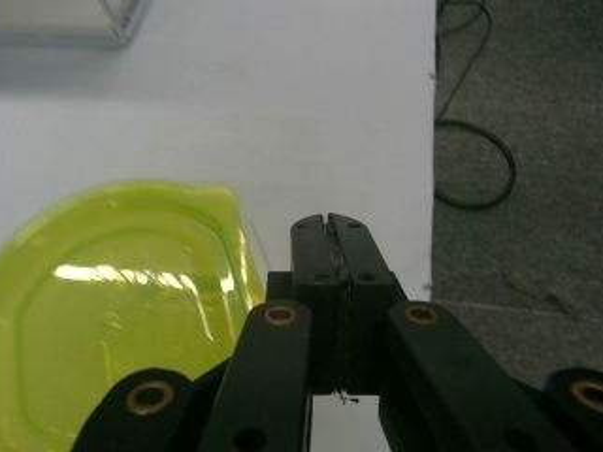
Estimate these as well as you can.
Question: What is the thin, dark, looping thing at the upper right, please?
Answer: A cable

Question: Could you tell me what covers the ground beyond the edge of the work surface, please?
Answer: Grey carpet

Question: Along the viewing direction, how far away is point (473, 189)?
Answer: 1059 mm.

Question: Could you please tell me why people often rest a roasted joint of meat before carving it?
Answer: Resting helps the meat hold on to its juices when it is cut.

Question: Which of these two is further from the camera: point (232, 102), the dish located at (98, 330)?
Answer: Point (232, 102).

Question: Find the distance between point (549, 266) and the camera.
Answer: 968 mm.

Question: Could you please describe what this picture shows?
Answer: A closed black robotic gripper is held over a white surface beside a shiny yellow-green dish, with a dark cable on the grey floor to the right.

